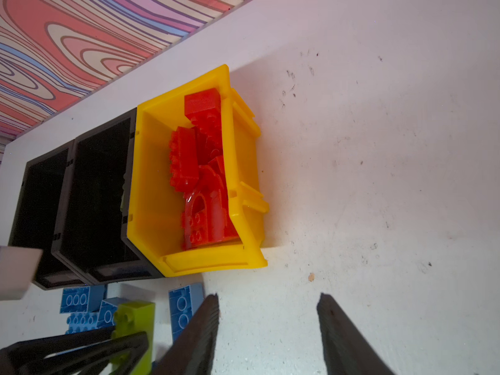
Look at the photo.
Consider the black rectangular bin @ (88, 245). Is the blue brick @ (187, 297) to its right or its left in the image? right
Would moving the gripper ahead by 30 centimeters leave its fingertips short of the black rectangular bin @ (88, 245)? (Y/N) N
In this photo, is the gripper on the right or the left side of the yellow container @ (155, 232)? right
